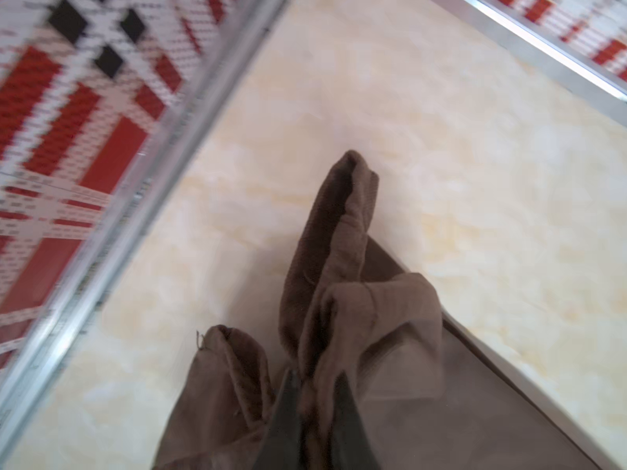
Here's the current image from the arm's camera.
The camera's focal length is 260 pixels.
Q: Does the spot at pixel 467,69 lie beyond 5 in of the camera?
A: Yes.
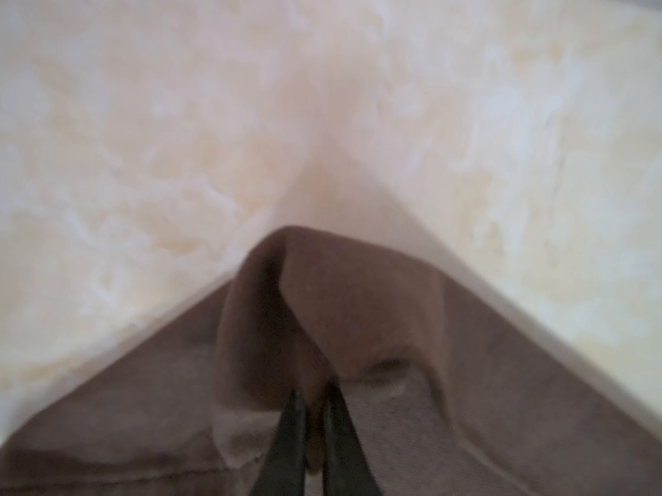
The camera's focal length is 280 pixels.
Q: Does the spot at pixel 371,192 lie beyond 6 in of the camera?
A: No.
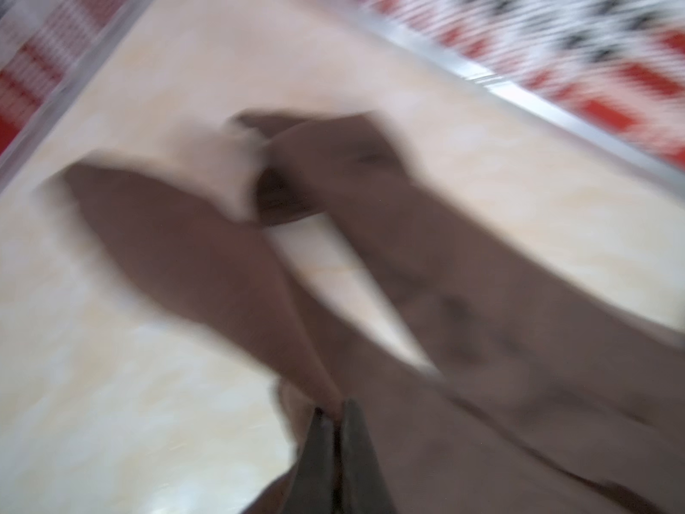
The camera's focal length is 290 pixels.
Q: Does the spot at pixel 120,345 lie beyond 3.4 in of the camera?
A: Yes.
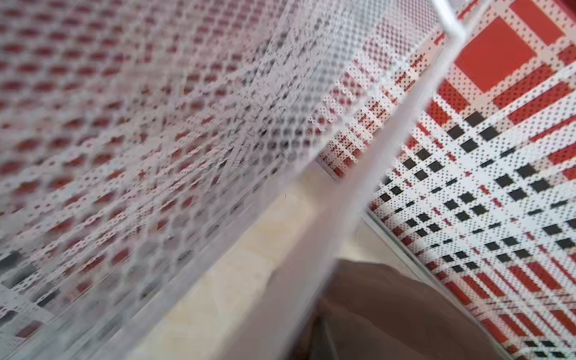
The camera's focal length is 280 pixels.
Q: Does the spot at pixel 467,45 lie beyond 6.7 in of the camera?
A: Yes.
